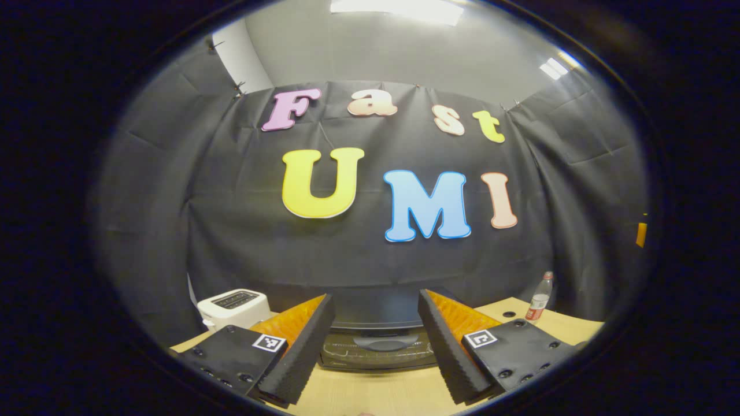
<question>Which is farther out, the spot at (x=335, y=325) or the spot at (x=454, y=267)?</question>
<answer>The spot at (x=454, y=267)</answer>
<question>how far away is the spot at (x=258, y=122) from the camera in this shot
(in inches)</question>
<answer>~33.3 inches</answer>
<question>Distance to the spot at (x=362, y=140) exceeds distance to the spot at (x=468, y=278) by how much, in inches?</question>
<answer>~5.9 inches</answer>
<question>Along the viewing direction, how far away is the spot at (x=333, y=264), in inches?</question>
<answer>~27.3 inches</answer>
